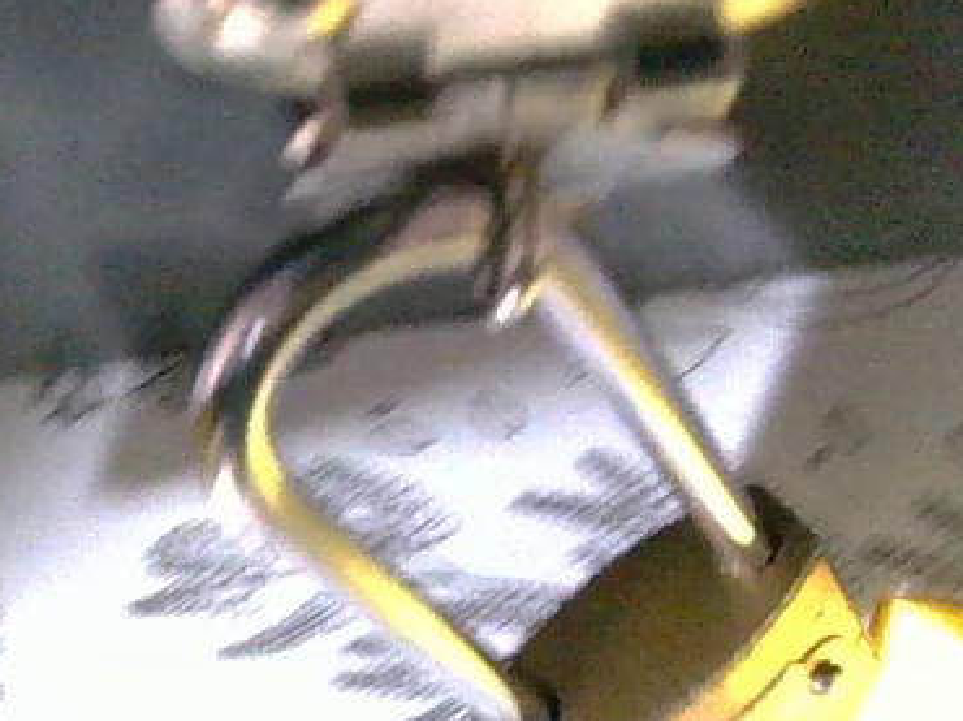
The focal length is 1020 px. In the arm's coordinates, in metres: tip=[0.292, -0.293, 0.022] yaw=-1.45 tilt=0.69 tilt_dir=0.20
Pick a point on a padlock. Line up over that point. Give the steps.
Padlock: pixel (685, 678)
Where the gripper would land: (382, 649)
Gap right in the picture ≈ 0.025 m
Gap up in the picture ≈ 0.000 m
Picture right, in the arm's axes = (cos(yaw), sin(yaw)) = (cos(-1.45), sin(-1.45)) = (0.121, -0.993)
Picture up, in the arm's axes = (-sin(yaw), cos(yaw)) = (0.993, 0.121)
Move = gap right × picture right + gap up × picture up = 0.025 × (0.121, -0.993) + 0.000 × (0.993, 0.121) = (0.003, -0.025) m
New position = tip + move = (0.292, -0.293) + (0.003, -0.025) = (0.295, -0.318) m
Distance to move = √(0.003² + (-0.025)²) = 0.025 m
Lined up to begin with (within 0.02 m)? 0.025 ≥ 0.02, so no
